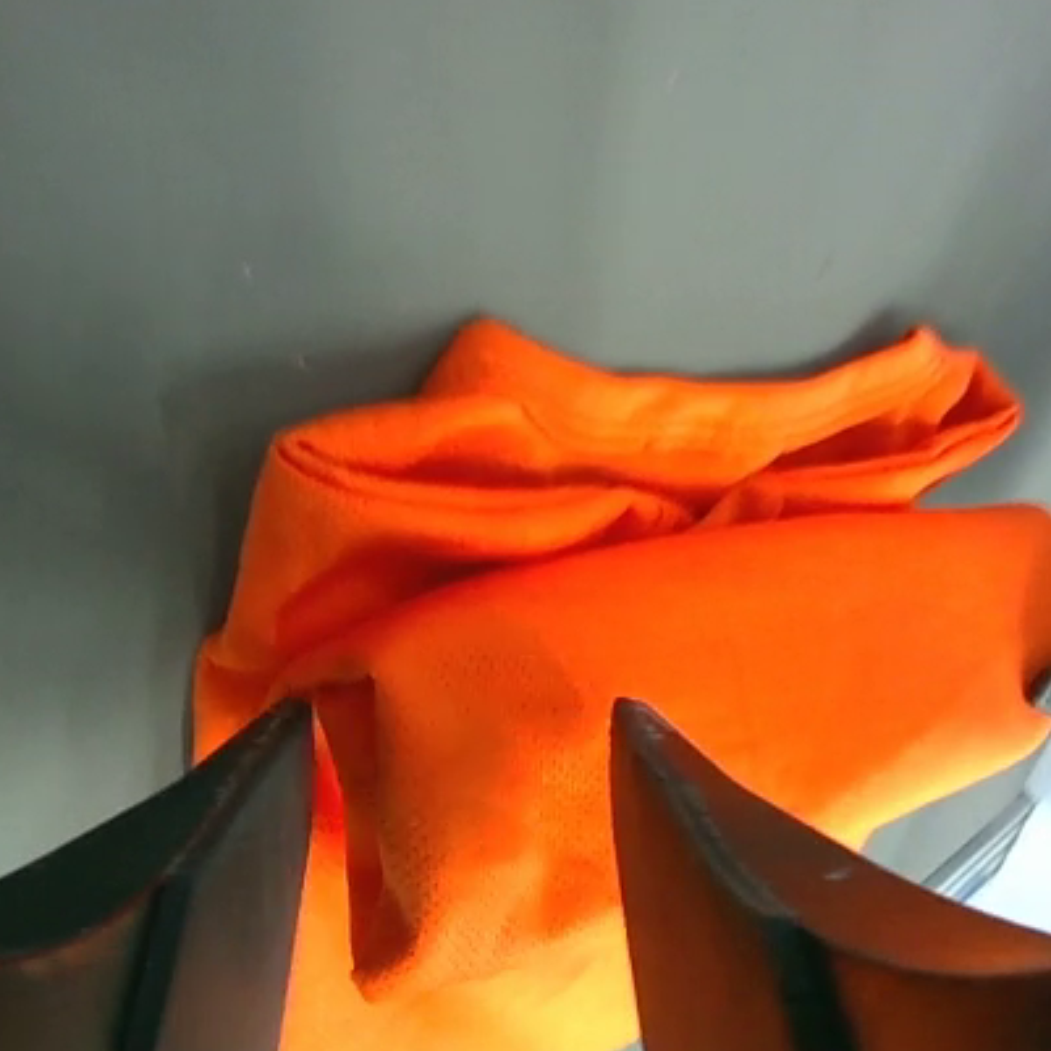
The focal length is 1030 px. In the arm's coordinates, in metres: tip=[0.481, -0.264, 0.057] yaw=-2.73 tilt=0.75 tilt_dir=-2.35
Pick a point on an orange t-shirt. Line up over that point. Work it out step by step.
Orange t-shirt: at (648, 622)
Going straight down, the gripper lands at: (457, 725)
Gap right in the image ≈ 0.041 m
Gap up in the image ≈ -0.001 m
Image right, in the arm's axes = (cos(yaw), sin(yaw)) = (cos(-2.73), sin(-2.73)) = (-0.916, -0.400)
Image up, in the arm's axes = (-sin(yaw), cos(yaw)) = (0.400, -0.916)
Move = gap right * image right + gap up * image up = 0.041 * (-0.916, -0.400) + (-0.001) * (0.400, -0.916) = (-0.038, -0.015) m
New position = tip + move = (0.481, -0.264) + (-0.038, -0.015) = (0.443, -0.279) m
Distance to move = sqrt((-0.038)^2 + (-0.015)^2) = 0.041 m
Lined up before moving (within 0.02 m)? 0.041 >= 0.02, so no
